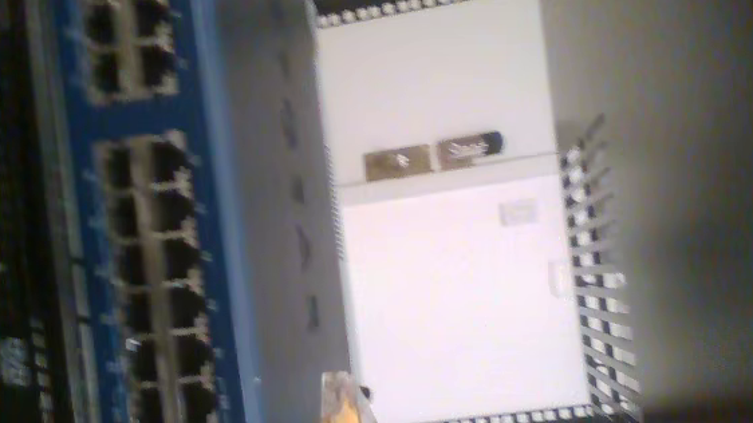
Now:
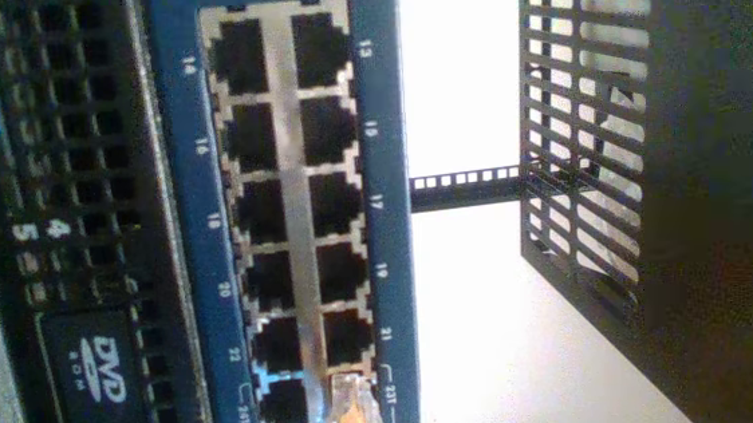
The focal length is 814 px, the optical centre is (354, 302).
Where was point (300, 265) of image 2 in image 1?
[154, 300]
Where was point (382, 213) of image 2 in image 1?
[208, 262]
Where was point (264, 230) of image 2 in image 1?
[133, 277]
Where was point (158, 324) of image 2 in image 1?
[47, 329]
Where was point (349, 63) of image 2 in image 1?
[180, 165]
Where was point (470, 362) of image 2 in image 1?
out of view
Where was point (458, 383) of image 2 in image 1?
out of view
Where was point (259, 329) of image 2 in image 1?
[127, 348]
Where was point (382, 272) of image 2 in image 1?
[211, 305]
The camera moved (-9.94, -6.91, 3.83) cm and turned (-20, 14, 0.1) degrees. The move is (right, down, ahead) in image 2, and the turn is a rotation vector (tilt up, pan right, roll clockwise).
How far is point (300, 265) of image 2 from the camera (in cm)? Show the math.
Match in image 1: (154, 300)
Lens distortion: small
With the camera's turn undone = (154, 300) rotated by (20, -14, -0.1) degrees = (-101, -13)
Parallax in x = -101 - 300 = -401 px
Pixels from centre = -101 - 354 = -455 px
Depth = (focal length * move right - pixels from centre * move ahead) / parallax = (814 * (-9.94) - (-455) * 3.83) / (-401) = (-8091.16 - (-1742.65)) / (-401) = -6348.51 / (-401) = 15.8 cm
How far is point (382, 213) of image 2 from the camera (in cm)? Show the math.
Match in image 1: (208, 262)
Lens distortion: small
With the camera's turn undone = (208, 262) rotated by (20, -14, -0.1) degrees = (-37, -58)
Parallax in x = -37 - 382 = -419 px
Pixels from centre = -37 - 354 = -391 px
Depth = (focal length * move right - pixels from centre * move ahead) / parallax = (814 * (-9.94) - (-391) * 3.83) / (-419) = (-8091.16 - (-1497.53)) / (-419) = -6593.63 / (-419) = 15.7 cm
